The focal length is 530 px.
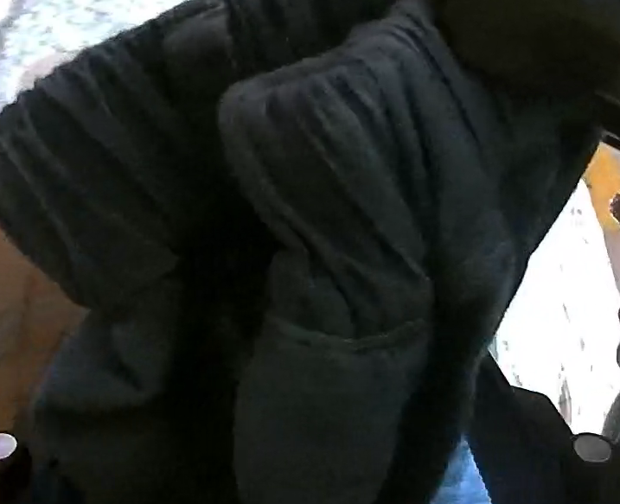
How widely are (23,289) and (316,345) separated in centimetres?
10.3

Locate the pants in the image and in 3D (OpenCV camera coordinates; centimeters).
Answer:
(295, 221), at (-0.2, -0.4, 7.1)

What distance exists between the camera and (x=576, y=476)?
6.8cm

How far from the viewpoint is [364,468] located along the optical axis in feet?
0.26

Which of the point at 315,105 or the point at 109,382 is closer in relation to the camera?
the point at 315,105

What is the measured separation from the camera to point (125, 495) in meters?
0.09

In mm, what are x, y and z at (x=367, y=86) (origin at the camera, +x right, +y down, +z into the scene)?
(8, -22, 67)

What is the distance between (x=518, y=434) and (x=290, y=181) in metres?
0.06

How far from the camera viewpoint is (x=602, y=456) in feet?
0.23

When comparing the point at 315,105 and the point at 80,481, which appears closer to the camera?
the point at 315,105

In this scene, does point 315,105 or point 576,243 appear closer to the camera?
point 315,105

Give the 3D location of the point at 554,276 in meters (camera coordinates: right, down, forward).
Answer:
(0.209, 0.023, 0.423)

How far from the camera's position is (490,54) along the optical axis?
0.07m

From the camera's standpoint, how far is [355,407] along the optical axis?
74 mm

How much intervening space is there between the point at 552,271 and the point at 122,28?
1.252 ft

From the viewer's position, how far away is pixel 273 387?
0.244 feet

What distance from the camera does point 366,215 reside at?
70 mm

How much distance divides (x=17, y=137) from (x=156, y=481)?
0.216ft
